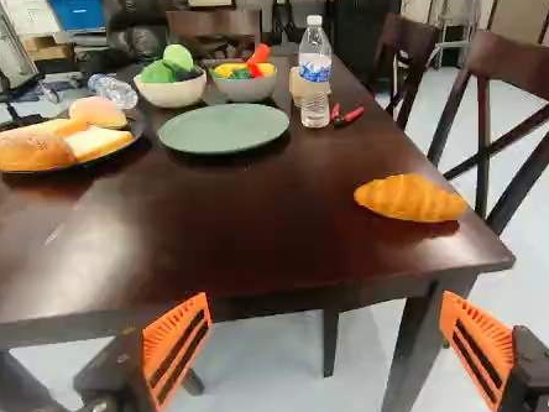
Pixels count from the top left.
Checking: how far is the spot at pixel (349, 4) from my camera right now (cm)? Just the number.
299.2
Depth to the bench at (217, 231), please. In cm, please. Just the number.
39.3
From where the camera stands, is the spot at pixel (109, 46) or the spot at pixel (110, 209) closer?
spot at pixel (110, 209)
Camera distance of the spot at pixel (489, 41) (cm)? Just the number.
66.2
